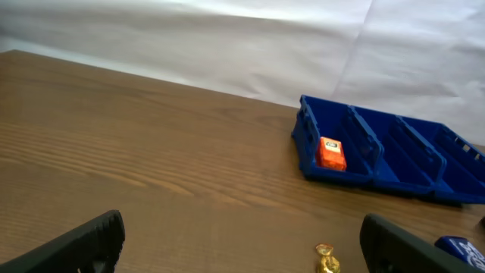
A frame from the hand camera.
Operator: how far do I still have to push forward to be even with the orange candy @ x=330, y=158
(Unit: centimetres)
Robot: About 26.0 cm
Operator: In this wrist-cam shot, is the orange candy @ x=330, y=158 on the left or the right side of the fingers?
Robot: Right
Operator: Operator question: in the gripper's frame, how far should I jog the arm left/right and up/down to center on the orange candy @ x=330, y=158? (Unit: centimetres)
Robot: Right: 12.7 cm, then down: 12.2 cm
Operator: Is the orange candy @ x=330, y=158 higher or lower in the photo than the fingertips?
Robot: Higher
